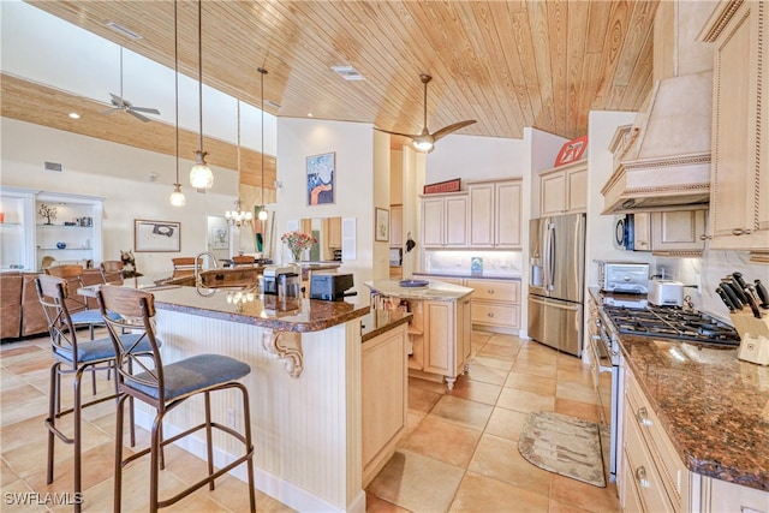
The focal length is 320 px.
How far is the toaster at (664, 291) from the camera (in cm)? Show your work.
Endpoints: (648, 293), (684, 293)
Actual size ≈ 27.3 cm
Size in pixels = 684 - 648 = 36 px
Distance from the camera = focal length · actual size / size in pixels = 320 · 27.3 / 36 = 242.7 cm
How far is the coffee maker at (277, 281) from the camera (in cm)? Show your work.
Endpoints: (260, 282), (299, 282)
Actual size ≈ 22.8 cm
Size in pixels = 299 - 260 = 39 px
Distance from the camera = focal length · actual size / size in pixels = 320 · 22.8 / 39 = 187.1 cm
